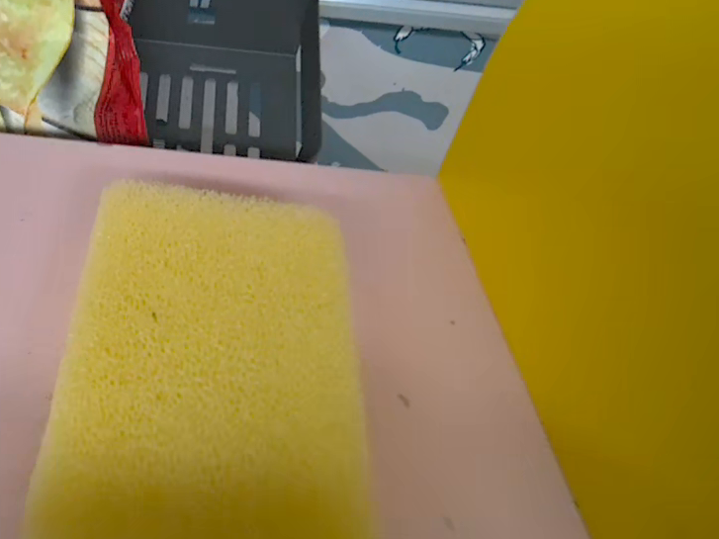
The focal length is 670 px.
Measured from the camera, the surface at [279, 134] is forty-one centimetres away.
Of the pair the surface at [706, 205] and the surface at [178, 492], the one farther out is the surface at [706, 205].
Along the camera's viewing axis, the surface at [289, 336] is seventeen centimetres out.
